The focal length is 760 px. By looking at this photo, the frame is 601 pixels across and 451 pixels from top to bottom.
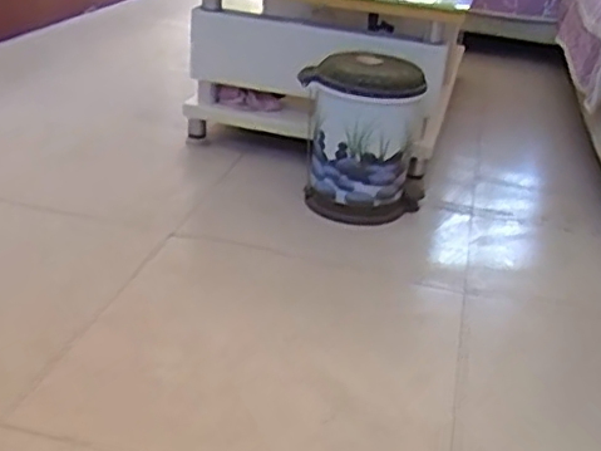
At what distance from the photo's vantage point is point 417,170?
1757mm

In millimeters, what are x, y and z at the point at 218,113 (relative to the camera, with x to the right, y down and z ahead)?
(-201, -275, 1869)

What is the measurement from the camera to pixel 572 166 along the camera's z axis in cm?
201.1

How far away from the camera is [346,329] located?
4.287 feet

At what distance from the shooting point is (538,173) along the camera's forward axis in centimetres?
220.3

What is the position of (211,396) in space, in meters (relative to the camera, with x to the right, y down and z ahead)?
(-0.134, 0.256, 1.135)

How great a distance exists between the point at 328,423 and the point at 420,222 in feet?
2.328

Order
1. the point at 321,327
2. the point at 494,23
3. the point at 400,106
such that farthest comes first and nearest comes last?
the point at 494,23 → the point at 400,106 → the point at 321,327

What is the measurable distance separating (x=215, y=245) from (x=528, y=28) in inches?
61.32

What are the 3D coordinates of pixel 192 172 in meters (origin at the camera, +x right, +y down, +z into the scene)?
(-0.263, -0.128, 1.848)

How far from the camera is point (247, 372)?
1.183m

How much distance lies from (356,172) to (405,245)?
0.193 meters

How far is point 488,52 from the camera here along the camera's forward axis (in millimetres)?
2756

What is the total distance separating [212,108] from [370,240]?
55.9 centimetres

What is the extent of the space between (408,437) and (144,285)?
1.967 ft

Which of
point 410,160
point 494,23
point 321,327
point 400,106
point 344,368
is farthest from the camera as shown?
point 494,23

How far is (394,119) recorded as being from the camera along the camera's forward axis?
1519 mm

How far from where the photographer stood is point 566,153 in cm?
208.9

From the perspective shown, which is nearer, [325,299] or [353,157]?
[325,299]

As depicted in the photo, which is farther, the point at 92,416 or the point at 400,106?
the point at 400,106

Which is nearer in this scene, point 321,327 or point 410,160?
point 321,327

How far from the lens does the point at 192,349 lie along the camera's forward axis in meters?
1.234

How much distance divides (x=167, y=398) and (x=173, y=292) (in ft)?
1.039
